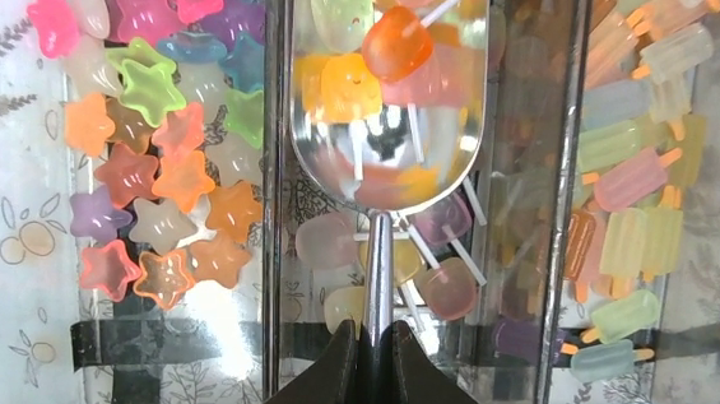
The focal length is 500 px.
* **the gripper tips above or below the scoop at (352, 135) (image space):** Below.
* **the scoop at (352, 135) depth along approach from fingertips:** 1 inch.
